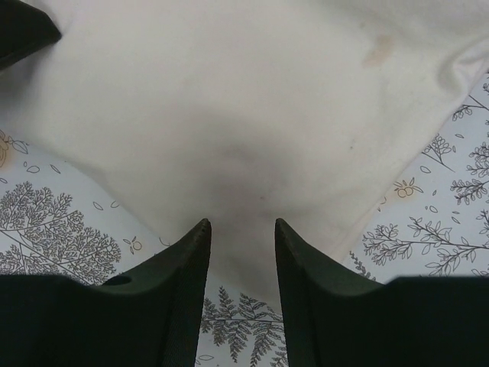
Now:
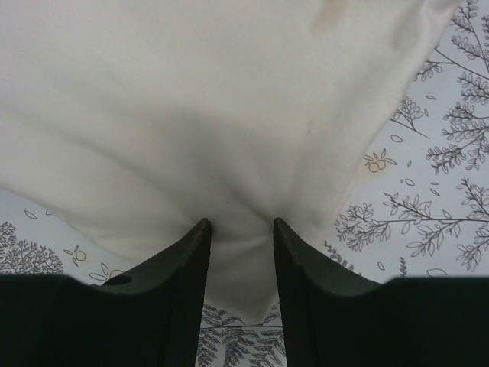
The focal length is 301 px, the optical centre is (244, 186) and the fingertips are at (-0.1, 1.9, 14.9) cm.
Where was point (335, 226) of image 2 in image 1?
[363, 241]
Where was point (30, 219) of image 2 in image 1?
[98, 209]
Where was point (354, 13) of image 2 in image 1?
[399, 55]
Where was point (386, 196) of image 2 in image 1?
[411, 220]
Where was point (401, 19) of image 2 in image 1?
[439, 66]
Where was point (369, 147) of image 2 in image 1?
[400, 175]
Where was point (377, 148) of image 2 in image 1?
[407, 177]
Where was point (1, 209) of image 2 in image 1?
[74, 198]
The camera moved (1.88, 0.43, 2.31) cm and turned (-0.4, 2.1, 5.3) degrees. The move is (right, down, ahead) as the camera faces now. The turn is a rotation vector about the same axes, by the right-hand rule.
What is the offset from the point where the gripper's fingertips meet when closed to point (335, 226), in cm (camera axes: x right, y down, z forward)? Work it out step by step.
Match in image 1: (363, 241)
Lens distortion: small
With the camera's turn undone = (363, 241) rotated by (0.4, -2.1, -5.3) degrees = (355, 228)
Parallax in x = 355 - 335 = 20 px
Pixels from centre = 355 - 244 = 111 px
Depth = (focal length × move right - pixels from centre × move ahead) / parallax = (301 × 1.88 - 111 × 2.31) / 20 = (565.88 - 256.41) / 20 = 309.47 / 20 = 15.5 cm
Right of the camera = (x - centre x) × depth / focal length = (335 - 244) × 15.5 / 301 = 4.7 cm
Down from the camera = (y - centre y) × depth / focal length = (226 - 186) × 15.5 / 301 = 2.1 cm
Offset = (right, down, depth) - fingertips = (4.7, 2.1, 15.5) - (-0.1, 1.9, 14.9) = (4.8, 0.2, 0.6) cm
If I closed now, would that point be between the fingertips? maybe
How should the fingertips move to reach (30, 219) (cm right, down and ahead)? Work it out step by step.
Match in image 1: (98, 209)
Lens distortion: small
With the camera's turn undone = (98, 209) rotated by (0.4, -2.1, -5.3) degrees = (87, 221)
Parallax in x = 87 - 30 = 57 px
Pixels from centre = 87 - 244 = -157 px
Depth = (focal length × move right - pixels from centre × move ahead) / parallax = (301 × 1.88 - (-157) × 2.31) / 57 = (565.88 - (-362.67)) / 57 = 928.55 / 57 = 16.3 cm
Right of the camera = (x - centre x) × depth / focal length = (30 - 244) × 16.3 / 301 = -11.6 cm
Down from the camera = (y - centre y) × depth / focal length = (219 - 186) × 16.3 / 301 = 1.8 cm
Offset = (right, down, depth) - fingertips = (-11.6, 1.8, 16.3) - (-0.1, 1.9, 14.9) = (-11.5, -0.1, 1.4) cm
If I closed now, would that point be between the fingertips? no
